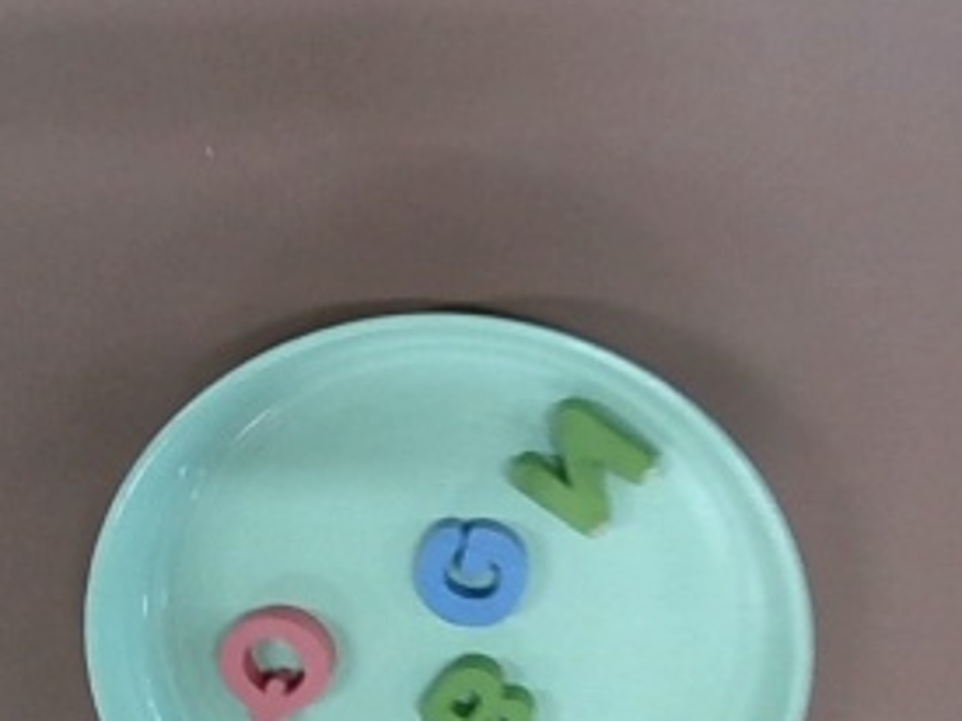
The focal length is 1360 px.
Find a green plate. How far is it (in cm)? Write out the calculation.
Location: (288, 491)
Edges: (89, 637), (809, 637)
Size in pixels = 809 - 89 = 720 px
True size: about 19.7 cm
Depth = focal length * true size / size in pixels = 1360 * 19.7 / 720 = 37.2 cm
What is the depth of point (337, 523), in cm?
38.3
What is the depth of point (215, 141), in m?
0.356
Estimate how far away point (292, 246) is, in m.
0.364
